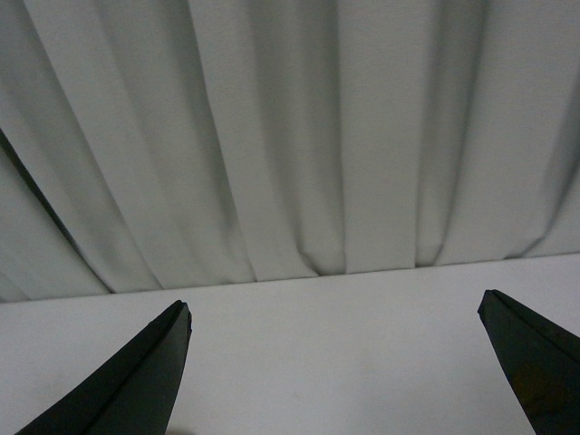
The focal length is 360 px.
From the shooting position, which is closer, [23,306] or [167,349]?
[167,349]

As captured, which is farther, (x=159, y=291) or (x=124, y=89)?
(x=159, y=291)

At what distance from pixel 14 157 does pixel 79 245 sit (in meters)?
0.131

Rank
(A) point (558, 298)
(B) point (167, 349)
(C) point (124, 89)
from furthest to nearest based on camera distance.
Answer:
(A) point (558, 298) > (C) point (124, 89) > (B) point (167, 349)

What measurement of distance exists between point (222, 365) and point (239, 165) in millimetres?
235

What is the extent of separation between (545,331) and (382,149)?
30.5 centimetres

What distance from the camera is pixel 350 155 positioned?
37.1 cm

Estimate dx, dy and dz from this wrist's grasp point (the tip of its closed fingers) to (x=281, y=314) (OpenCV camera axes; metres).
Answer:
(-0.020, 0.100, 0.375)

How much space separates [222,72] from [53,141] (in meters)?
0.207

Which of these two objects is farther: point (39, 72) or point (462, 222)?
point (462, 222)

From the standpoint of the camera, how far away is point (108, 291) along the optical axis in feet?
1.801

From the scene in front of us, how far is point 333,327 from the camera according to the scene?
0.448 meters

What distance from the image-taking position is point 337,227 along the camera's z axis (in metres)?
0.455

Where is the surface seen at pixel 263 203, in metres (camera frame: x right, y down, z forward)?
(-0.031, -0.021, 0.413)

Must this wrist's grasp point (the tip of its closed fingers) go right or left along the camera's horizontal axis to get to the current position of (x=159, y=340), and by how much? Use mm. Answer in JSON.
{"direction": "left", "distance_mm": 39}

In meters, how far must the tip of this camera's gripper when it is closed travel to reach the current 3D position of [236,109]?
0.278

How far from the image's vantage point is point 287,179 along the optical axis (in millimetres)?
405

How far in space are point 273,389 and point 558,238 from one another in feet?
1.330

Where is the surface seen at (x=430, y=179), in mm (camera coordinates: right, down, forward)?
(157, -47, 405)

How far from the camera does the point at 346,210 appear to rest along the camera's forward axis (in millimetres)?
421

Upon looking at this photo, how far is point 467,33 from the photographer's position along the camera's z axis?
12.53 inches

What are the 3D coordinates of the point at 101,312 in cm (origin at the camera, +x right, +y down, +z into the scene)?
(-27.5, 13.2, 52.2)

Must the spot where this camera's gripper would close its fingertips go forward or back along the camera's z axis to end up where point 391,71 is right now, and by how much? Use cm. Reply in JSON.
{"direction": "forward", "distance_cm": 21.5}

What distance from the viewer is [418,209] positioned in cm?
42.3

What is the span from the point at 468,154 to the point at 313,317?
10.44 inches

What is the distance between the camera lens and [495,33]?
0.299 m

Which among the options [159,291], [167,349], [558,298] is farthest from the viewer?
[159,291]
